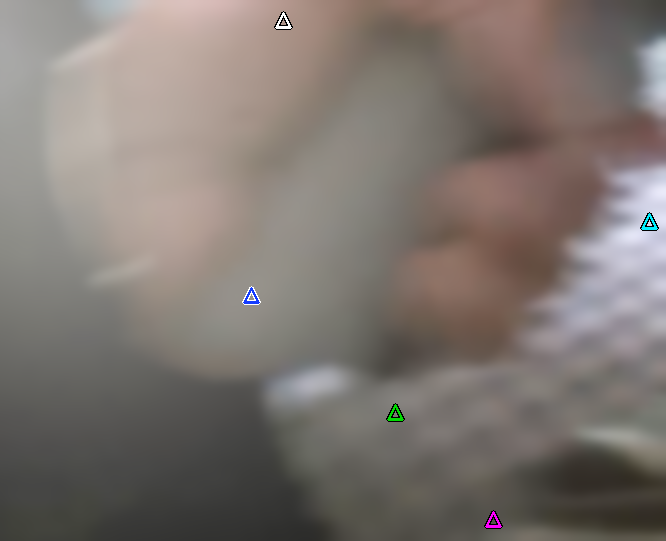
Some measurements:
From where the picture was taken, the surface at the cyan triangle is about 14.7in away.
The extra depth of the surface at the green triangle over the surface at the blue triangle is 7.0in.
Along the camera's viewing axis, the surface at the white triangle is 4.2in out.
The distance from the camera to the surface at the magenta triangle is 9.3in.
